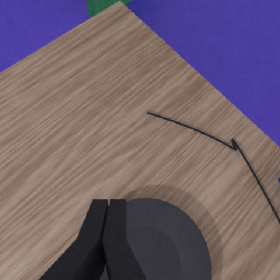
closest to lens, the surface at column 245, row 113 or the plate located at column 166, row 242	The plate located at column 166, row 242.
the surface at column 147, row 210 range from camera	333 mm.
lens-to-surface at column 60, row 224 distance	326 mm.
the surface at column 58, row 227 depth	324 mm.
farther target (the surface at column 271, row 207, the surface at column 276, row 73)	The surface at column 276, row 73.
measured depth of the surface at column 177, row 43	1357 mm.
